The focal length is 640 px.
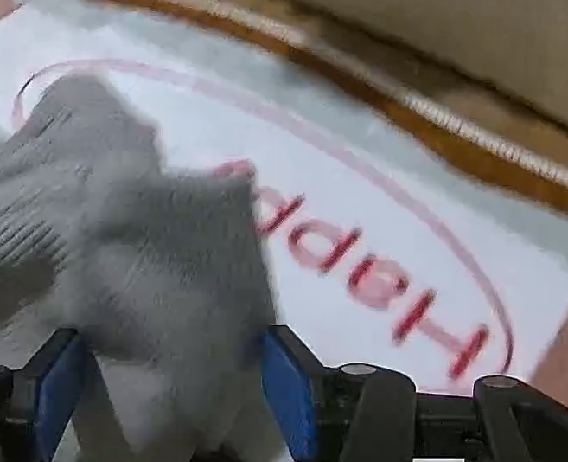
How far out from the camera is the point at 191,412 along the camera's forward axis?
134mm

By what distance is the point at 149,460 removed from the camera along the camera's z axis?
0.135 metres

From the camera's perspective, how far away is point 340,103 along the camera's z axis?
0.943 feet

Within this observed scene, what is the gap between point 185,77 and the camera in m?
0.309

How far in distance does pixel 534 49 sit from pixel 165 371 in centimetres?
22.0

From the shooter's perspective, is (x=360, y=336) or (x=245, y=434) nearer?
(x=245, y=434)

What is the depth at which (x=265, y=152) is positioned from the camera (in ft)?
0.890

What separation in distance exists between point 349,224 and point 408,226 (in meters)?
0.022

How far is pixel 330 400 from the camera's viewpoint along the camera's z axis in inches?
4.05

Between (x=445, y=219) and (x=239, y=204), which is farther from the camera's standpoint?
(x=445, y=219)

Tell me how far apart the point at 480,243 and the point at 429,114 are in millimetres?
72

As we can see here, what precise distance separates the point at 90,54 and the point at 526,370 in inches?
10.49

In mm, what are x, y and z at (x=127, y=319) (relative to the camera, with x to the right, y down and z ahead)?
(-30, 18, 124)

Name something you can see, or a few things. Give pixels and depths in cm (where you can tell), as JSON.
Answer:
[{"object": "patterned mat", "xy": [350, 151], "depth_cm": 26.7}, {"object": "garment", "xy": [5, 255]}]

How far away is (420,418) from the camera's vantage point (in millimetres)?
91

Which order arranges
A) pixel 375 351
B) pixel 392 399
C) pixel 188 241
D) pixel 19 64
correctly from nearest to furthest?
1. pixel 392 399
2. pixel 188 241
3. pixel 375 351
4. pixel 19 64

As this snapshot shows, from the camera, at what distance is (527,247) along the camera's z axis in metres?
0.230

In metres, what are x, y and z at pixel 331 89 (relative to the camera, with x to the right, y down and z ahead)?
(0.023, -0.064, 0.294)
